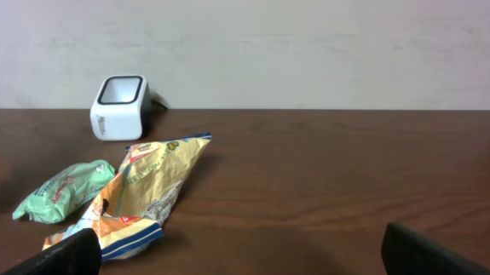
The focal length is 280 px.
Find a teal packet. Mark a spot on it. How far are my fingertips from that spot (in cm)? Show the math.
Where the fingertips would meet: pixel (236, 253), depth ≈ 9.5 cm
Teal packet: pixel (73, 186), depth ≈ 33.8 cm
Ahead = object depth − fingertip depth = 33.8 − 9.5 = 24.3 cm
Right of the fingertips ≈ -20.1 cm
Down from the fingertips ≈ 0.8 cm
Total distance = √(ahead² + right² + down²) = √(24.3² + (-20.1)² + 0.8²) = 31.5 cm
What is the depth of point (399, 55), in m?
0.539
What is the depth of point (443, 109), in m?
0.588
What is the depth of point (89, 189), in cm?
35.7
